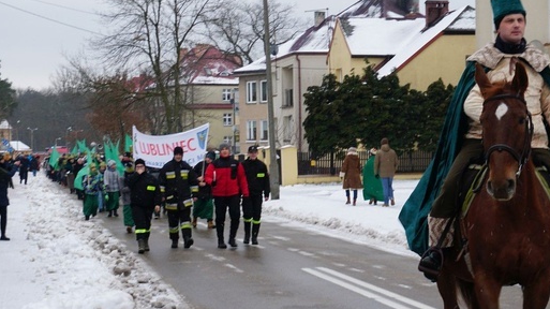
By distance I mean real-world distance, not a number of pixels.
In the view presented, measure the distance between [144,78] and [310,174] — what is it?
35.5ft

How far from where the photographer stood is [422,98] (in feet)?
164

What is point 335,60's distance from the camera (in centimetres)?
6265

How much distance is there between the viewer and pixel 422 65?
5583 centimetres

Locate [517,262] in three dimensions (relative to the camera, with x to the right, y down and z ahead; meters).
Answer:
(1.47, 0.65, 5.97)

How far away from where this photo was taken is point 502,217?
19.5ft

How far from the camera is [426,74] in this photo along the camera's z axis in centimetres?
5591

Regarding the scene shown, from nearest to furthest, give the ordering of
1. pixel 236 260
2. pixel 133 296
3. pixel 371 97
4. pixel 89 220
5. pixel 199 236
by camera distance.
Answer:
pixel 133 296
pixel 236 260
pixel 199 236
pixel 89 220
pixel 371 97

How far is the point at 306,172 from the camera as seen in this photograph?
52.3m

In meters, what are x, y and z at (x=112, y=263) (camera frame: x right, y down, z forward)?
(-2.51, 1.68, 15.29)

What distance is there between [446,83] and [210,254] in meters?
40.9

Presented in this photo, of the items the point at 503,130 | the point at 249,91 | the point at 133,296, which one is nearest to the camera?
the point at 503,130

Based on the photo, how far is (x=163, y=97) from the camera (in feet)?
174

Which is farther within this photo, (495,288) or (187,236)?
(187,236)

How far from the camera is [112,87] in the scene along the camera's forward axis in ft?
168

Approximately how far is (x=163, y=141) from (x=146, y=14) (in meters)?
26.6

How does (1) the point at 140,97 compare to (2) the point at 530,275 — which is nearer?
(2) the point at 530,275

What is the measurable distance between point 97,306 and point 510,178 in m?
4.79

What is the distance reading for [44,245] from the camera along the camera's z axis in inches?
721

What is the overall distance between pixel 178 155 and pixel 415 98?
32.3m

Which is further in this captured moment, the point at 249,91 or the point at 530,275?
the point at 249,91

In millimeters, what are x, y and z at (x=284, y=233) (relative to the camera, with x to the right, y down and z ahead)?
(215, 1756, 22088)

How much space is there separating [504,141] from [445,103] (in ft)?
148
